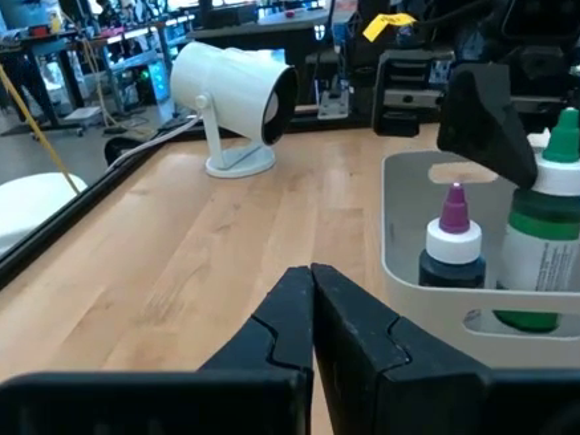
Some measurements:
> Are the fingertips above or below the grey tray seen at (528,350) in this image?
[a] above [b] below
a
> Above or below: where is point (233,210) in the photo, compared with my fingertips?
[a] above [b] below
a
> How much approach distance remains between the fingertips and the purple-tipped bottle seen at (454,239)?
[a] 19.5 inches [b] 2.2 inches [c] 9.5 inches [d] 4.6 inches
d
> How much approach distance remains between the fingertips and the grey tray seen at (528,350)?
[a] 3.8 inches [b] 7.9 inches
a
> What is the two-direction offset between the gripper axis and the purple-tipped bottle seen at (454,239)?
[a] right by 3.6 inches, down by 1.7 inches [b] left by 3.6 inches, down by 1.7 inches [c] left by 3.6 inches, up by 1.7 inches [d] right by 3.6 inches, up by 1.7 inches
a
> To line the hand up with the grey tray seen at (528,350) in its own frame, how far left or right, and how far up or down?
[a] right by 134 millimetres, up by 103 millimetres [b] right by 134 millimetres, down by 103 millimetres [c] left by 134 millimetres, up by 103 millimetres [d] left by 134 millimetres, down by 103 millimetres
b
